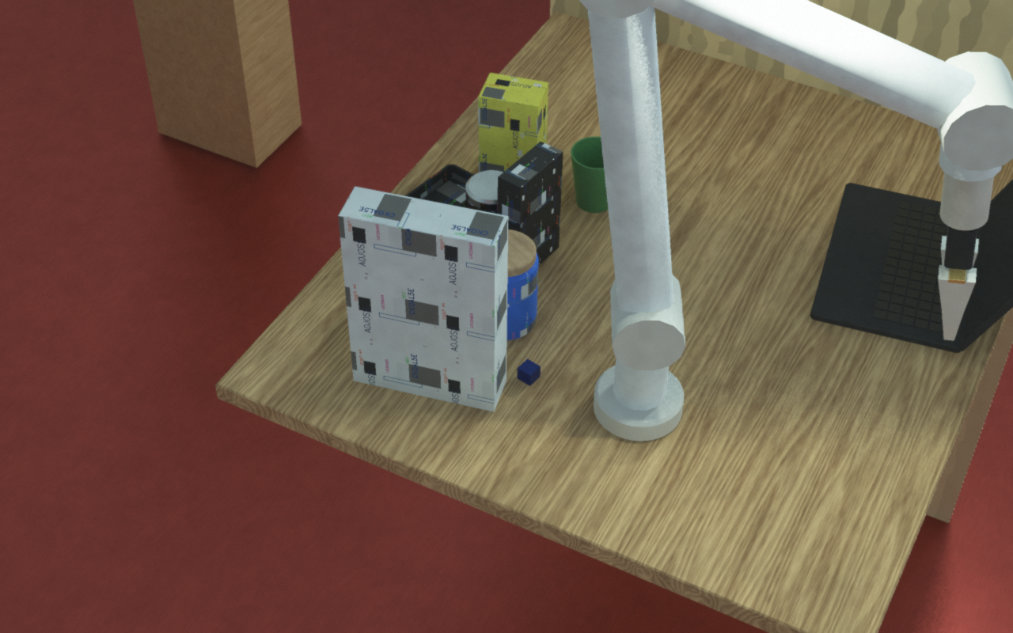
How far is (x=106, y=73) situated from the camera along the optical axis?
13.174 feet

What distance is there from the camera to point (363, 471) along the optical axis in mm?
3036

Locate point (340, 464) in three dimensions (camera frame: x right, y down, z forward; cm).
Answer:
(-34.0, 30.4, 304.7)

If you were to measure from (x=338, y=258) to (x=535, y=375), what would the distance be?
37.1 centimetres

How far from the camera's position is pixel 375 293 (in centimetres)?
184.6

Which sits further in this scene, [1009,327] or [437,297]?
[1009,327]

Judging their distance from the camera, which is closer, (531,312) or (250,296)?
(531,312)

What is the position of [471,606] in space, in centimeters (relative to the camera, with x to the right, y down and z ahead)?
(-6.6, 54.7, 280.4)

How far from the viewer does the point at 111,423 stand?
3121mm

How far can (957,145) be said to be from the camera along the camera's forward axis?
5.151ft

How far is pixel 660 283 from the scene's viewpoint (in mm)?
1747

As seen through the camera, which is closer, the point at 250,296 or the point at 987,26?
the point at 987,26

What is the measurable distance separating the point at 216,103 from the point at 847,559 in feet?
7.619

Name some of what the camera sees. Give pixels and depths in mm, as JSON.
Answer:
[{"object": "box", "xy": [426, 297], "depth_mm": 1826}]

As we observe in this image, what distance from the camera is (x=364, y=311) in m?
1.875

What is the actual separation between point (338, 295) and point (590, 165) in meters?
0.436

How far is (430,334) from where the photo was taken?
1870 mm

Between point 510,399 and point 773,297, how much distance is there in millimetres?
420
